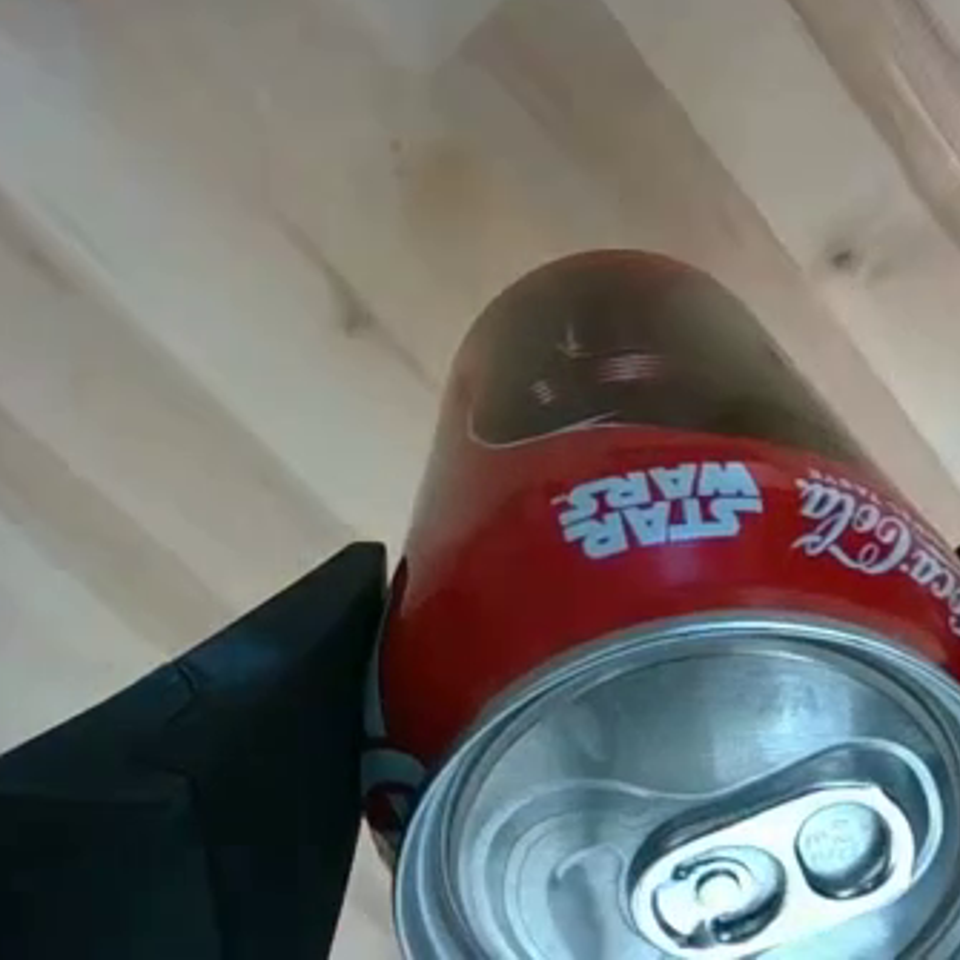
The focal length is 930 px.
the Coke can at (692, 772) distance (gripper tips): 0.034 meters.
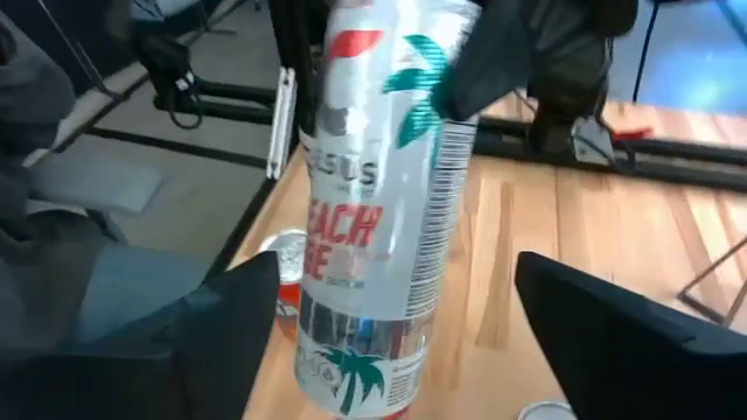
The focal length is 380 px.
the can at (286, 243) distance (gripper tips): 0.219 meters.
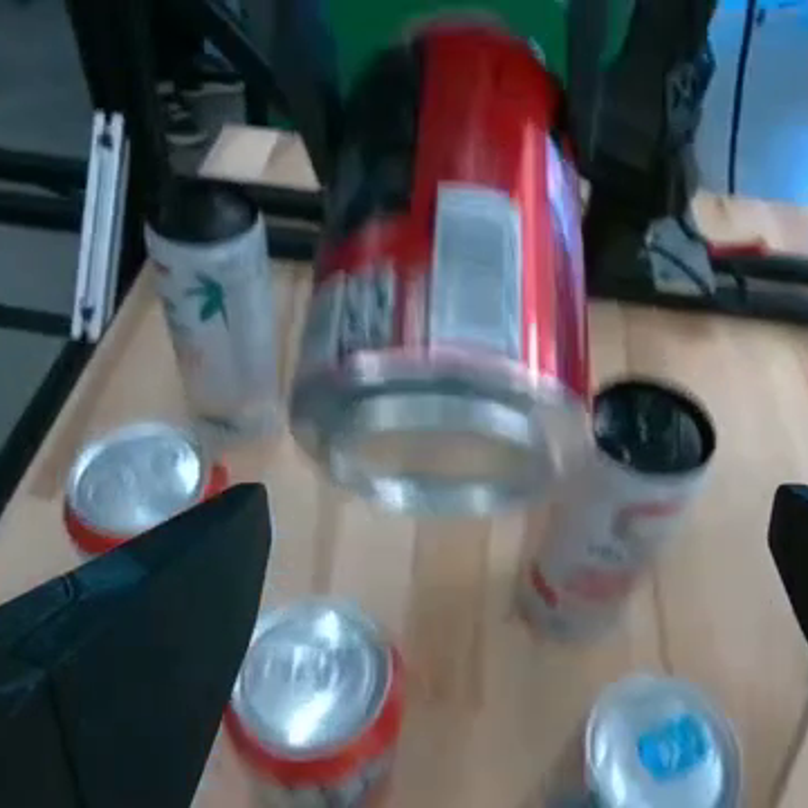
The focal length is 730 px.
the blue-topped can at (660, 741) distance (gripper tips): 0.166 meters.
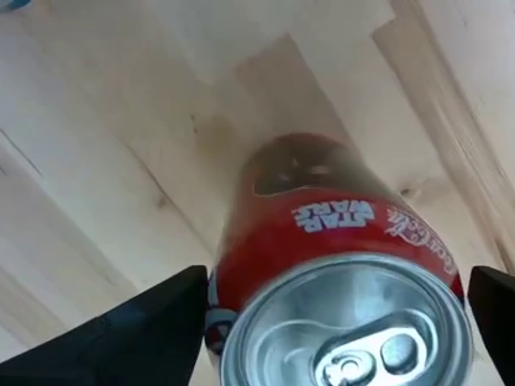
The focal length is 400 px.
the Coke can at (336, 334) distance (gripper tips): 0.024 meters.
